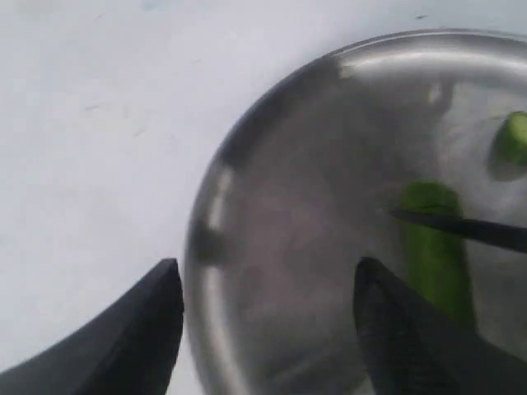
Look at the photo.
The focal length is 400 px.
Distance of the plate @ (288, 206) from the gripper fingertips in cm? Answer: Around 8.9 centimeters to the plate @ (288, 206).
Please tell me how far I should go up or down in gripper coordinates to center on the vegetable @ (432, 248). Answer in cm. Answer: Shift 2.3 centimeters down.
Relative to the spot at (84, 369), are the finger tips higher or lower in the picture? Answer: In the picture, the finger tips appear higher than the spot at (84, 369).
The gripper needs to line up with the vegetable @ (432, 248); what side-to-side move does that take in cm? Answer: That's 7.6 centimeters to the right.
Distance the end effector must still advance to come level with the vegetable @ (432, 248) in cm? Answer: Looks like 6.3 centimeters.
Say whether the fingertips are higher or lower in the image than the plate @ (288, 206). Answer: In the image, the fingertips appear lower than the plate @ (288, 206).
